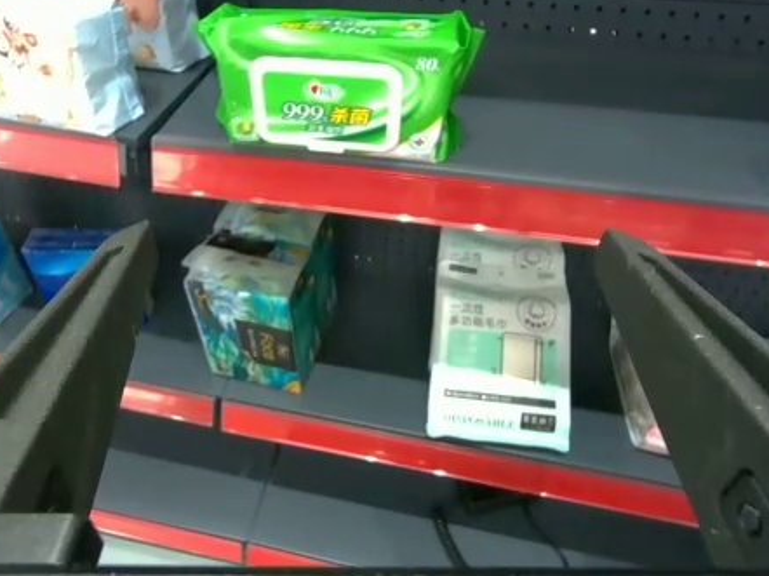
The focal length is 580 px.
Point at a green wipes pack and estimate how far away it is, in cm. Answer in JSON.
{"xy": [343, 79], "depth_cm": 41.5}
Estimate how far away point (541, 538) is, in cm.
94.1
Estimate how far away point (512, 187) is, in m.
0.44
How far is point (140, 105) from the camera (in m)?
0.51
